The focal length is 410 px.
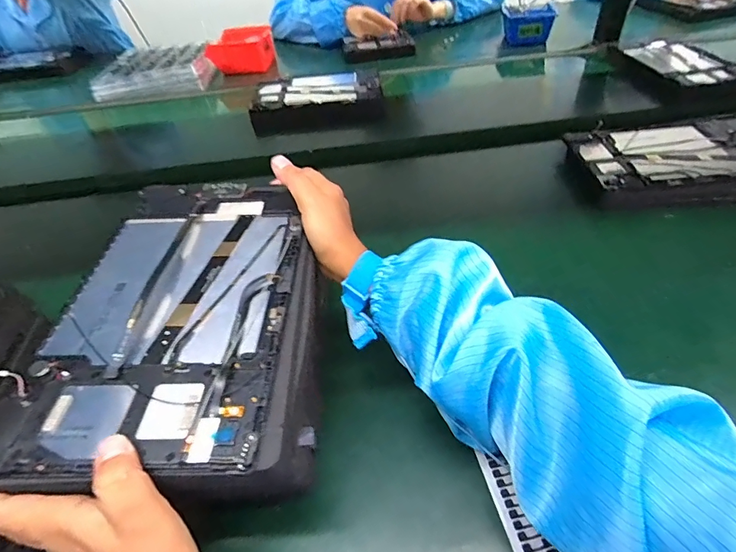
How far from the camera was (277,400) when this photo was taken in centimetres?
23.6

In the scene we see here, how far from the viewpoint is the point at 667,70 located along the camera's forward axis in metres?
0.738

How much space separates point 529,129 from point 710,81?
37.3 cm

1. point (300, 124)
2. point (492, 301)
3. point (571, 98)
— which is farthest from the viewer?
point (571, 98)

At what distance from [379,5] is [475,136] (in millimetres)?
672

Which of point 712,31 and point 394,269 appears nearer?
point 394,269

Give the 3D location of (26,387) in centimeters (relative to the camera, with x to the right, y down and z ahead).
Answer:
(-19.2, 6.3, 24.5)

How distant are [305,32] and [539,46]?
0.559 m

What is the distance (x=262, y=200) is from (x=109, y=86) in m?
0.770

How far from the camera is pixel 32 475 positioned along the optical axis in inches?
8.47

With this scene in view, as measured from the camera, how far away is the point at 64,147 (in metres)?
1.229

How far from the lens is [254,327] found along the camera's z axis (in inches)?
10.45

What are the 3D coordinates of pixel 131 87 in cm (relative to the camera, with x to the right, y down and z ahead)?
(-49.1, -39.2, 89.0)

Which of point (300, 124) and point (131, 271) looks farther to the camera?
point (300, 124)

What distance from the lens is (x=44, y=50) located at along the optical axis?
43.61 inches

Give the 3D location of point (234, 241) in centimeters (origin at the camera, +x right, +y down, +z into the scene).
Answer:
(-10.2, -2.7, 32.5)

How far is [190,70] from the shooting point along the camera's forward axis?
0.857 meters

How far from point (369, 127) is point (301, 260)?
0.546 meters

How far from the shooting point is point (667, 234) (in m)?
0.517

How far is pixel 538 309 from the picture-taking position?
0.270m

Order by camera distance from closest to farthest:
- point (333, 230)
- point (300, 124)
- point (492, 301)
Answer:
point (492, 301) → point (333, 230) → point (300, 124)

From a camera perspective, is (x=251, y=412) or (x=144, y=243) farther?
(x=144, y=243)

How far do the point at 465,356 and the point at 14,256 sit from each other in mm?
965
